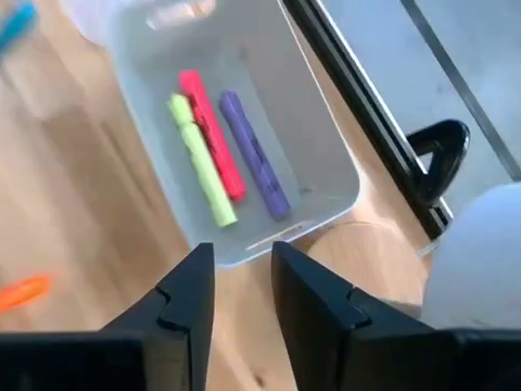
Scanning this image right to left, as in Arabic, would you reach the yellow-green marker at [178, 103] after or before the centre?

after

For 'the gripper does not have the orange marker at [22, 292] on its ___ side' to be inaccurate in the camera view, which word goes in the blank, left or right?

left

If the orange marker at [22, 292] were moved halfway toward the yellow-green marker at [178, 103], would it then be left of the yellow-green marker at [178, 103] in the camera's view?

yes

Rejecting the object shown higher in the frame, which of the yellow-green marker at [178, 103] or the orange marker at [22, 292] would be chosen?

the orange marker

